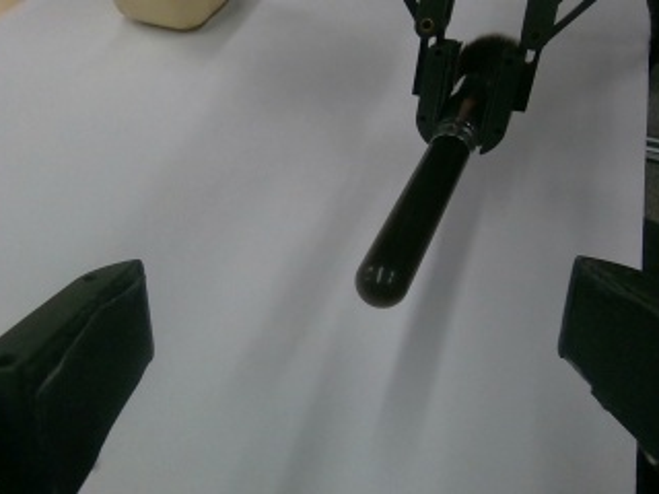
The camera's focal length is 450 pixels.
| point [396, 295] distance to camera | 13 centimeters |
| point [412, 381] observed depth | 19 centimeters |
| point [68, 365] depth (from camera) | 6 centimeters |
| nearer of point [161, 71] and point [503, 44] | point [503, 44] |
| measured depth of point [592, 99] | 30 centimeters |
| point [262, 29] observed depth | 35 centimeters |
